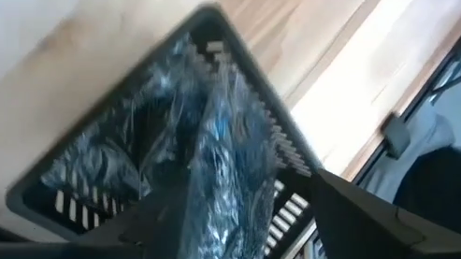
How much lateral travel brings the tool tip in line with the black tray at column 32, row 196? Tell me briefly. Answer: Close to 0.086 meters left.
